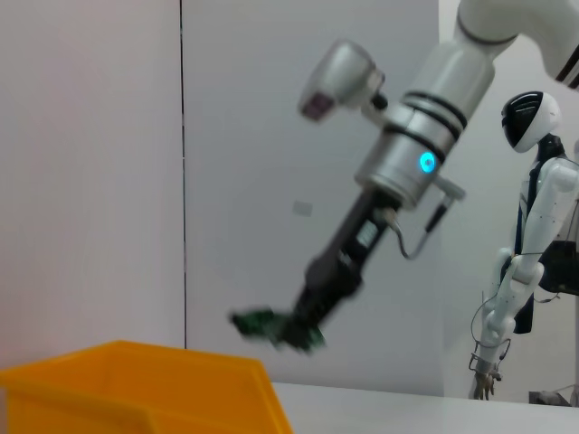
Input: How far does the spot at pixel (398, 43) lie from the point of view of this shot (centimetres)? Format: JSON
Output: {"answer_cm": 79.4}
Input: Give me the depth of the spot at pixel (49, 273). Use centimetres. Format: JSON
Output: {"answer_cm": 59.9}
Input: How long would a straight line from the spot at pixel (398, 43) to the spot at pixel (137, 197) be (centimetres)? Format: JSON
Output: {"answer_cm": 42.9}
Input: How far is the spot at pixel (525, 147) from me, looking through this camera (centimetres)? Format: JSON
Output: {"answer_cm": 191.8}
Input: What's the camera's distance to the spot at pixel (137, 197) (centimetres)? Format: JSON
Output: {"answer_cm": 76.4}
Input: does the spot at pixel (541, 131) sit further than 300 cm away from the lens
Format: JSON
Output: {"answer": false}
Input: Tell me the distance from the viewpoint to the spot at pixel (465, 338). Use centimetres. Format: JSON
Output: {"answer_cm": 228.3}
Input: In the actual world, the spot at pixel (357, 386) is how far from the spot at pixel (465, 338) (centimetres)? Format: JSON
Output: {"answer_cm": 163.5}
